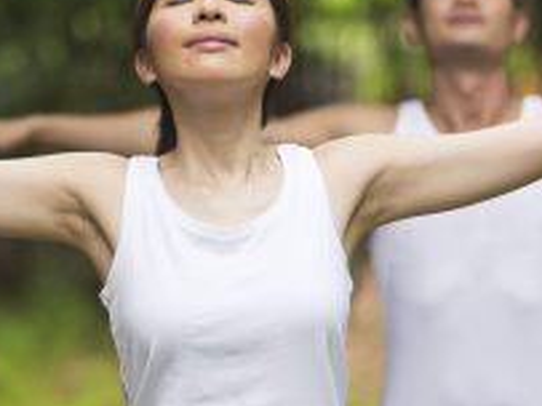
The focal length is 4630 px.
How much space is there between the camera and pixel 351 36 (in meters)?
22.0

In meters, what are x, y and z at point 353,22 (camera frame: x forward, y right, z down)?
(21.57, 0.39, -0.84)

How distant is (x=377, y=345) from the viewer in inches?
719

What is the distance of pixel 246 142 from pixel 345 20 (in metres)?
16.0

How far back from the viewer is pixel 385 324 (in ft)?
23.7

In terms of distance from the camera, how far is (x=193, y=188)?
5433 mm

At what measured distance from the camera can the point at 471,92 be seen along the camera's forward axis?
24.0 ft

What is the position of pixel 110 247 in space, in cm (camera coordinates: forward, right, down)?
(537, -19, 5)

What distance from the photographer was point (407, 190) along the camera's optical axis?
5545 millimetres

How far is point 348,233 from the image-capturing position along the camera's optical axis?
5498 mm

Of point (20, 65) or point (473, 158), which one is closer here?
point (473, 158)

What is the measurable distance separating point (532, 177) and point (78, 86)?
15.5m

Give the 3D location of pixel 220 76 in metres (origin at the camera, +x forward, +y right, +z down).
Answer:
(5.35, -0.06, -0.15)

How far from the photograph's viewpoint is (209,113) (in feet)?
17.9

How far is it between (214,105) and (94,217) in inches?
7.6

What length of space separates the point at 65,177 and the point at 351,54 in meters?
17.0

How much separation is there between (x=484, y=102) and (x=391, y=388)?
529 mm

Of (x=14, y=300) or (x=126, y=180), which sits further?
(x=14, y=300)

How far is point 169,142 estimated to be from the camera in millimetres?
5811

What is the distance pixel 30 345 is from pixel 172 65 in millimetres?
14299

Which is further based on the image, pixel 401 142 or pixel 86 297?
pixel 86 297
